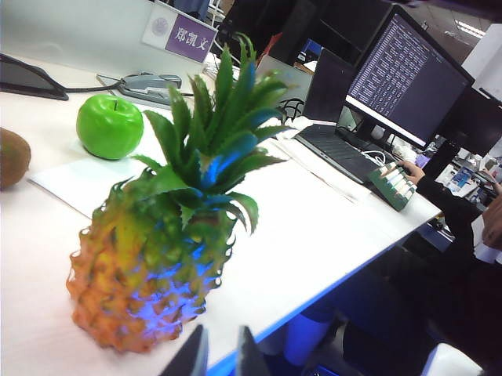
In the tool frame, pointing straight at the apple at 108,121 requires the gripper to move down.
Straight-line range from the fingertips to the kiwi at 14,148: 31 cm.
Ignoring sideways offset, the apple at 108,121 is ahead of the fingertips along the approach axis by 35 cm.
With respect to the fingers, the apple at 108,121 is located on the left.
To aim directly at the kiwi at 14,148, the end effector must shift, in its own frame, down.
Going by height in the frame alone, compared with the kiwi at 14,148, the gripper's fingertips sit lower.
